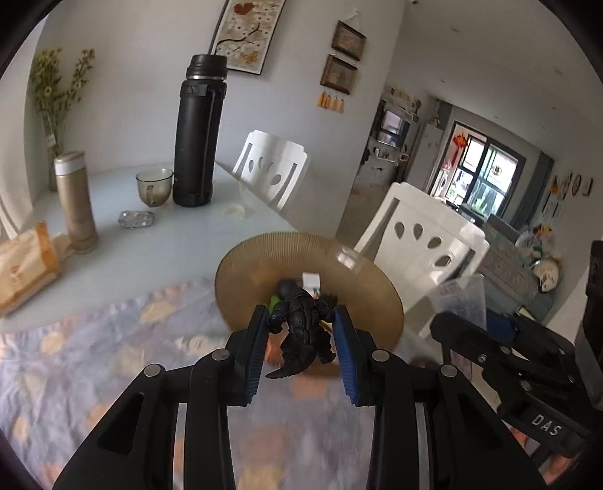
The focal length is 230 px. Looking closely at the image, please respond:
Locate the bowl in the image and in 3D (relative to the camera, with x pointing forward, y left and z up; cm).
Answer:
(264,256), at (38.5, 5.7, -0.8)

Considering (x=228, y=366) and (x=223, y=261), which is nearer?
(x=228, y=366)

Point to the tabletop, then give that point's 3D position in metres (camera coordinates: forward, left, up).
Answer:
[113, 234], at (0.383, 0.400, 0.038)

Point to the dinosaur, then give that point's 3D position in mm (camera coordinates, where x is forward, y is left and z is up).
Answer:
(302, 324), at (111, -2, -36)

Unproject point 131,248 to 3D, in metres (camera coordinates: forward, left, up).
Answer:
(0.367, 0.325, 0.006)

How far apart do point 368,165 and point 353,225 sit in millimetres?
1716

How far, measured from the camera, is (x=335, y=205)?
1743 mm

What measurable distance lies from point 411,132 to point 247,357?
5301 mm

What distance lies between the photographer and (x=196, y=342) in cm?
25.2

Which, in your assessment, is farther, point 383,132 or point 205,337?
point 383,132

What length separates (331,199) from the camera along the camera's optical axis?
166.5cm

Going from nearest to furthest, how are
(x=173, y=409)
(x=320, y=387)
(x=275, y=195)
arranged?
1. (x=173, y=409)
2. (x=320, y=387)
3. (x=275, y=195)

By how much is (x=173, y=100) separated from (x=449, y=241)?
108.5 centimetres

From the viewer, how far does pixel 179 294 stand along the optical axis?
1.051 ft

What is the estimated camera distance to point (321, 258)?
0.412 metres

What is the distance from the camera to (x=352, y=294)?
0.385 m

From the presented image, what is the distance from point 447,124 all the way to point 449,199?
71.60 inches

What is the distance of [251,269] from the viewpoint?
36.5 cm

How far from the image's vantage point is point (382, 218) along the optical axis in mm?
713

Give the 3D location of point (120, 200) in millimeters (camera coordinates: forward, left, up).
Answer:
(491, 495, 142)
